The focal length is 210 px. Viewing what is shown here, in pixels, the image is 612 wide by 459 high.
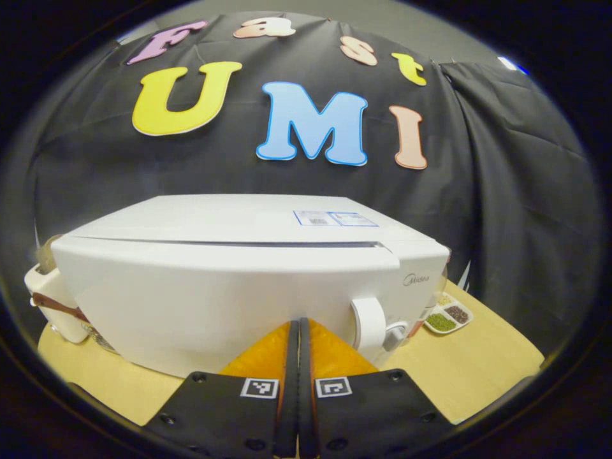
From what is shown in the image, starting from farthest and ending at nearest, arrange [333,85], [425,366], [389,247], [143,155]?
1. [333,85]
2. [143,155]
3. [425,366]
4. [389,247]

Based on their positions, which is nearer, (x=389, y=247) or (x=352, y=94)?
(x=389, y=247)

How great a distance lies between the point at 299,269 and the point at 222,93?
2.097ft

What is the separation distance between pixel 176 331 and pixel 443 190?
3.097 feet

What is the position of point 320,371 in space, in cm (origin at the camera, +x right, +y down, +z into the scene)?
(0.8, 8.1, 7.8)

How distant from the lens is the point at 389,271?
148 mm

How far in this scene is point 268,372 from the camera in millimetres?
77

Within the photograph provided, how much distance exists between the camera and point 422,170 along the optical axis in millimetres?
679

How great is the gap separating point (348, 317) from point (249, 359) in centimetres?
9.4

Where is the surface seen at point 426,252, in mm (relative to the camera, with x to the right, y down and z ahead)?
(107, 23, 158)

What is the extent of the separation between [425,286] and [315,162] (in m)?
0.54

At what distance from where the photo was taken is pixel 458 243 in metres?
0.77

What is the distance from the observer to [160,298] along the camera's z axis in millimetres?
124

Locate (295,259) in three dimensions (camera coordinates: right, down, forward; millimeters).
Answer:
(-7, 23, 137)

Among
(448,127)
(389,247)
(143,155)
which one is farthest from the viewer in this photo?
(448,127)

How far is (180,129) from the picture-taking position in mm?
445

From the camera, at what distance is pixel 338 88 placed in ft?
1.74

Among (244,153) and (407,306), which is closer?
(407,306)

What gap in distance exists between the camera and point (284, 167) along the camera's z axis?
0.59m

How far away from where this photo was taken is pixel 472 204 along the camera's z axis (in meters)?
0.73

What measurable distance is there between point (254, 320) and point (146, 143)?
63.3 cm

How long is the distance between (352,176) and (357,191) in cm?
6.0
